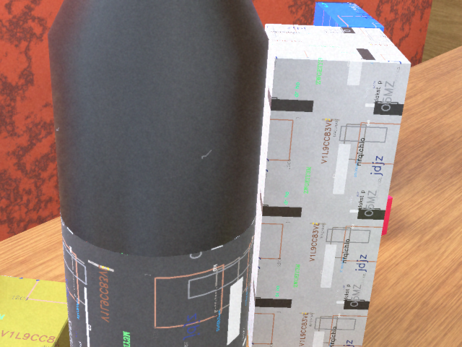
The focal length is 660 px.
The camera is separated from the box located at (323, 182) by 37 centimetres.
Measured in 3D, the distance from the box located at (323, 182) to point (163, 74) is 17 centimetres.
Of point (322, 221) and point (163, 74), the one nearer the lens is point (163, 74).
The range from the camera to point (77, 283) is 28 centimetres.
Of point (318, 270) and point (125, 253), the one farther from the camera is point (318, 270).
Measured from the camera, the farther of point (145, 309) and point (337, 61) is point (337, 61).
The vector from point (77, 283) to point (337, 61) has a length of 17 centimetres.
